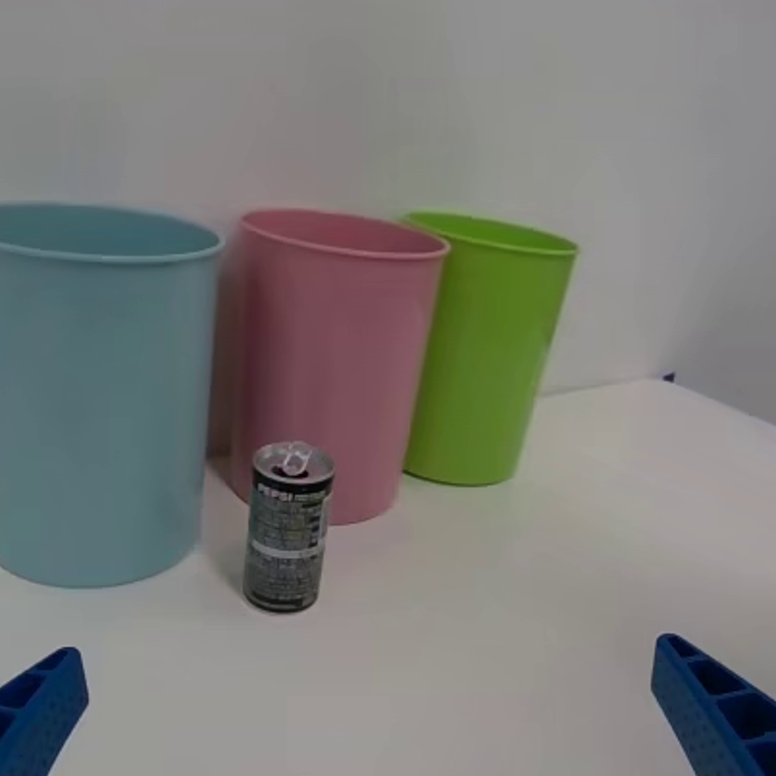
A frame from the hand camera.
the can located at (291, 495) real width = 1.9 inches.
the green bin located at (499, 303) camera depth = 24.5 inches.
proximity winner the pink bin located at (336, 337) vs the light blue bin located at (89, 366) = The light blue bin.
